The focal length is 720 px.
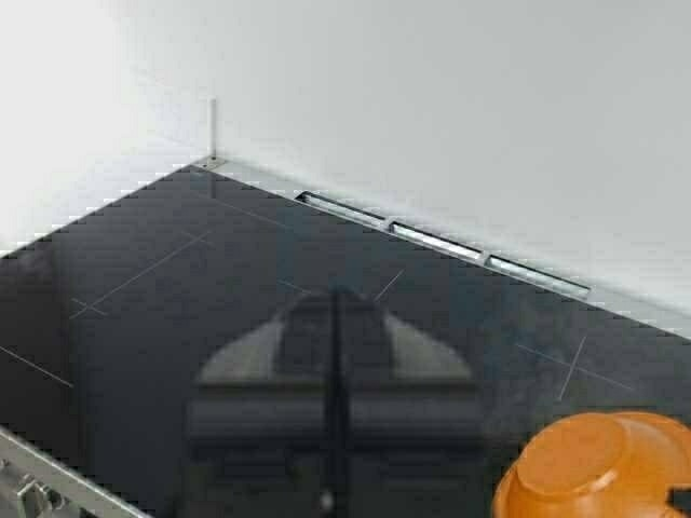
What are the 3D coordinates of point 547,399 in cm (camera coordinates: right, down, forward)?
(19.5, 11.7, 70.0)

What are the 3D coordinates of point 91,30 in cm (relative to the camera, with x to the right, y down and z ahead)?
(-37.8, -36.8, 105.8)

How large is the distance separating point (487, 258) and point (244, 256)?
1.001ft

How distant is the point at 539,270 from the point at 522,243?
0.134ft

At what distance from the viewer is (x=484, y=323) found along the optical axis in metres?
0.792

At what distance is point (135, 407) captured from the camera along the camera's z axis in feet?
2.035

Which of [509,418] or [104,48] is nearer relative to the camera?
[509,418]

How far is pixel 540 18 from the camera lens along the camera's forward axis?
772mm

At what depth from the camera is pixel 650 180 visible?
2.635 feet

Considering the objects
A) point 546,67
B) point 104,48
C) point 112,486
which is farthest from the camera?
point 104,48

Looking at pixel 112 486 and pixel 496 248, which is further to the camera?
pixel 496 248

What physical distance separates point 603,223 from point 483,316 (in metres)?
0.192

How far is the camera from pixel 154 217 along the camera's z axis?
0.896 m

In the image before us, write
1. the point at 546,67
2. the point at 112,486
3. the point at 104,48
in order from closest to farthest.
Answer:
the point at 112,486, the point at 546,67, the point at 104,48

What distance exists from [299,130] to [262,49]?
11.5cm

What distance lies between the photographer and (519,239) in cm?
90.8

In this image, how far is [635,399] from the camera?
2.349 feet

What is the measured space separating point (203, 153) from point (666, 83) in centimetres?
62.8

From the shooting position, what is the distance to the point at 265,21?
92.1 centimetres

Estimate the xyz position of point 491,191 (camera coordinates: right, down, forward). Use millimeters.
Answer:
(179, -110, 894)

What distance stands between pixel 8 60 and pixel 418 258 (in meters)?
0.763

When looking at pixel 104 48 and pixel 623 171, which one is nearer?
pixel 623 171

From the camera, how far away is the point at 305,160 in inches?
39.25
